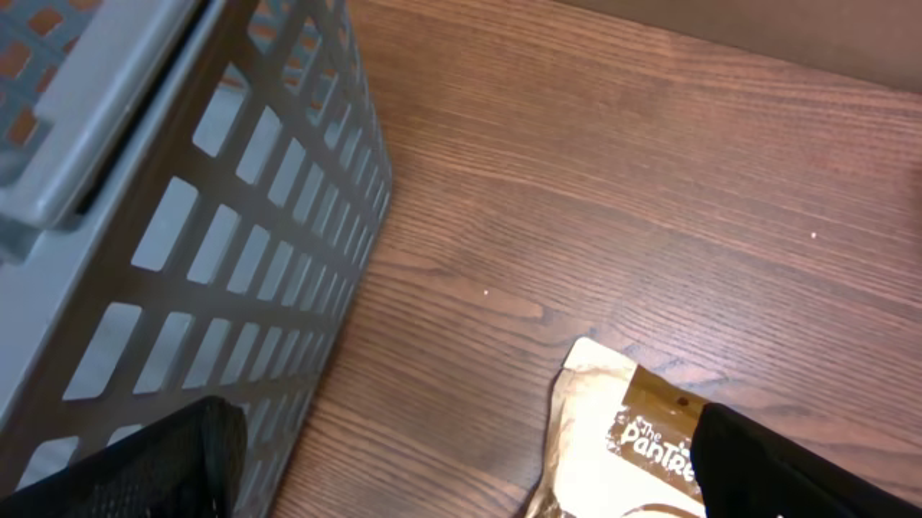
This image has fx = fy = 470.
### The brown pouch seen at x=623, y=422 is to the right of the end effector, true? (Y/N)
Y

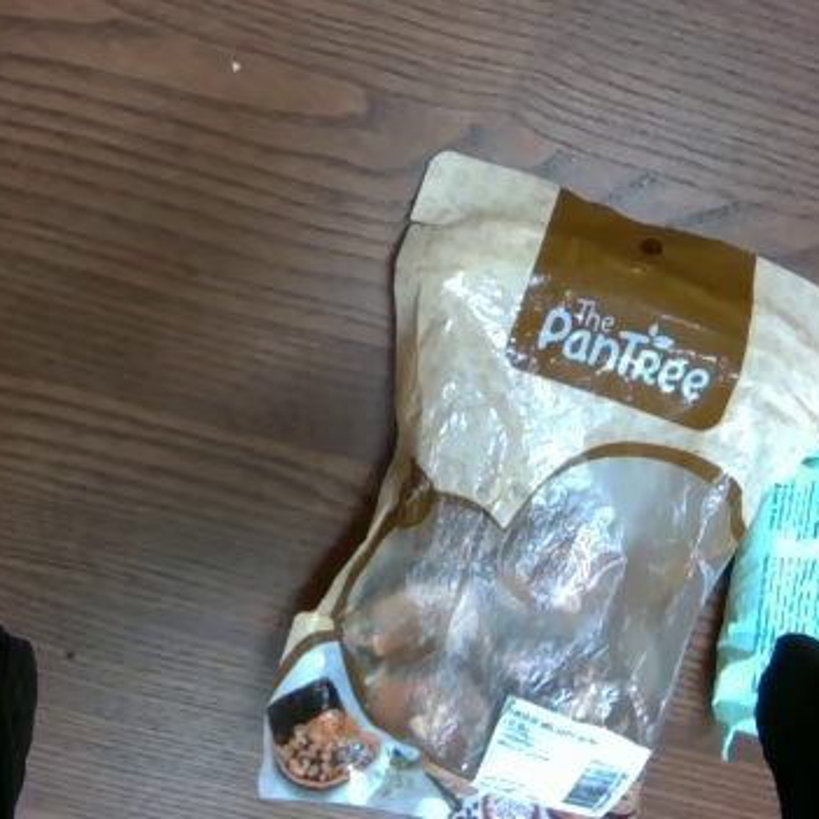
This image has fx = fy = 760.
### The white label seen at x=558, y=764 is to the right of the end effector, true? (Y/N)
Y

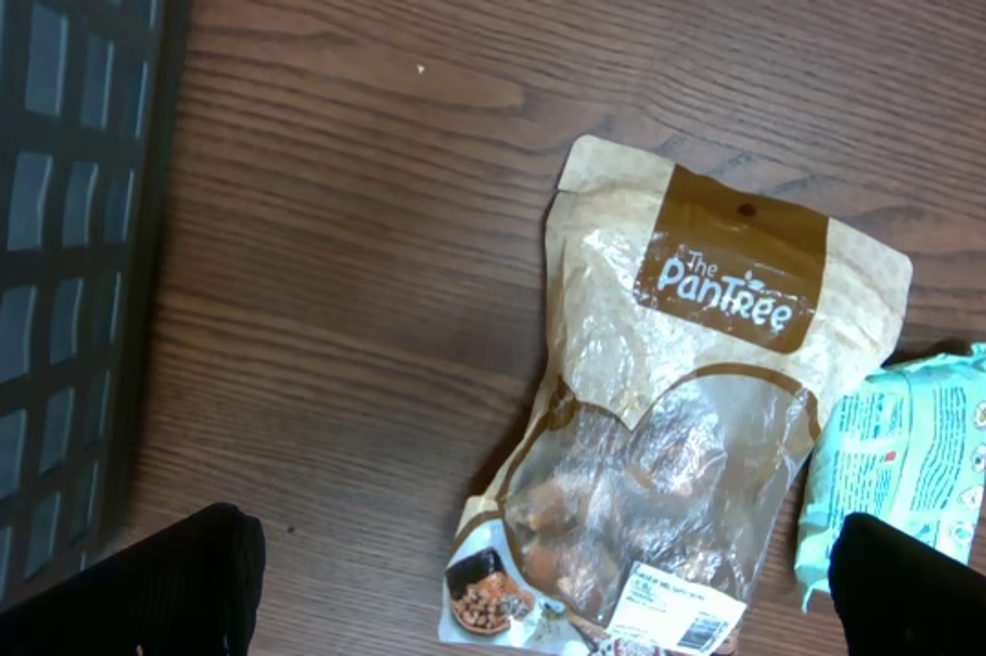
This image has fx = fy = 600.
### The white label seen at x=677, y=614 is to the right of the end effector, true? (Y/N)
Y

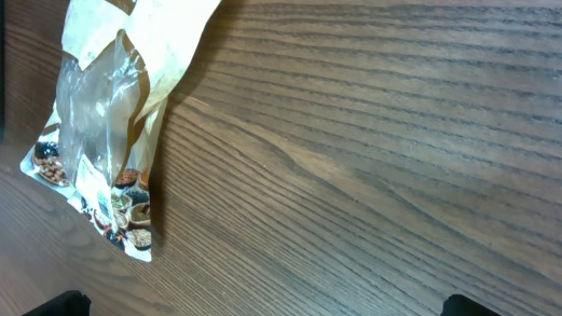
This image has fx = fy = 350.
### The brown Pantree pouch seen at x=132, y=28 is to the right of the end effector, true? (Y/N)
N

